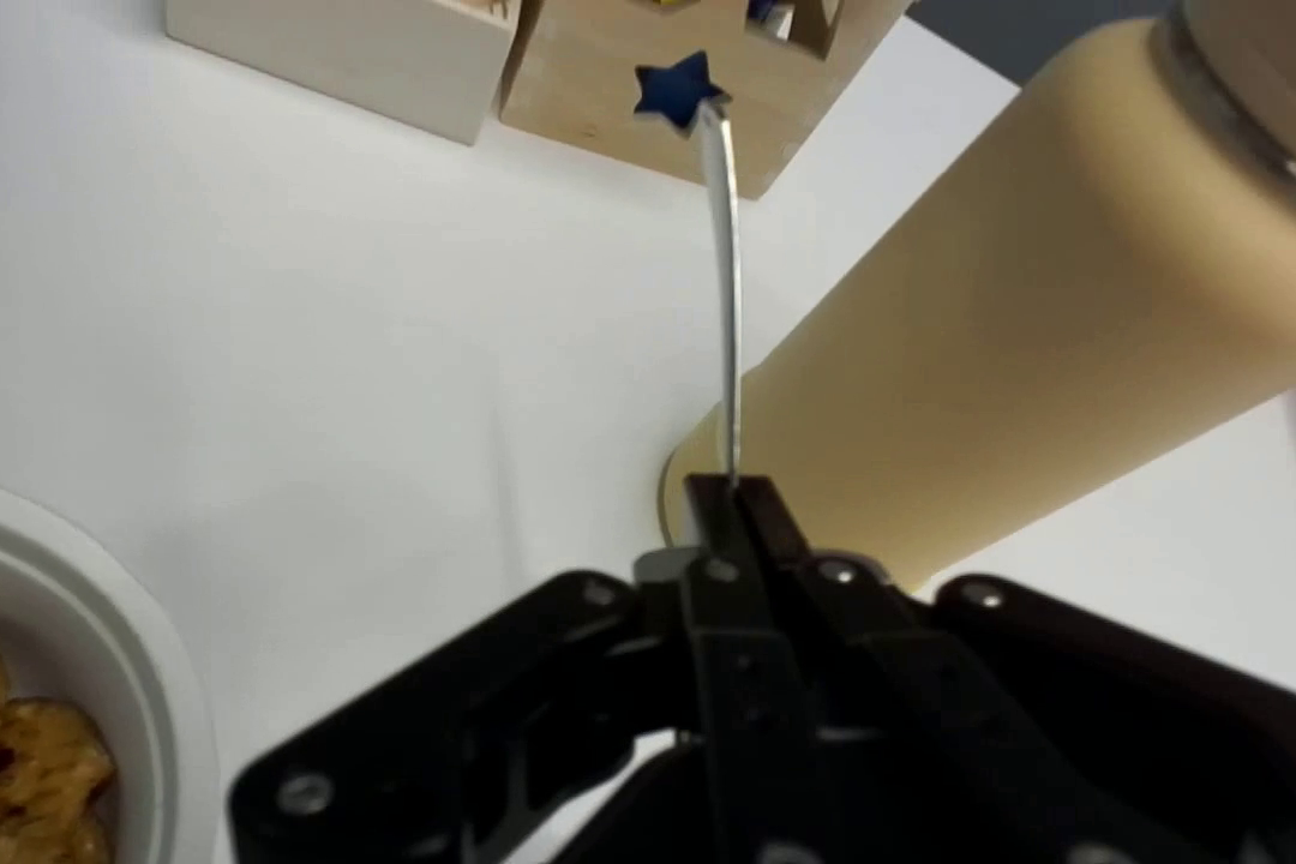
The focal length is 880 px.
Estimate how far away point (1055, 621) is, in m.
0.115
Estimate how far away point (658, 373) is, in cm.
36.5
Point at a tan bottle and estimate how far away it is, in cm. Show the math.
Location: (965, 324)
Edge pixels: (981, 137), (1151, 457)
Size in the image = √((1151 - 981)² + (457 - 137)²) = 362 px
True size ≈ 8.7 cm
Distance = focal length · true size / size in the image = 880 · 8.7 / 362 = 21.1 cm
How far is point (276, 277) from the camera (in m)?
0.320
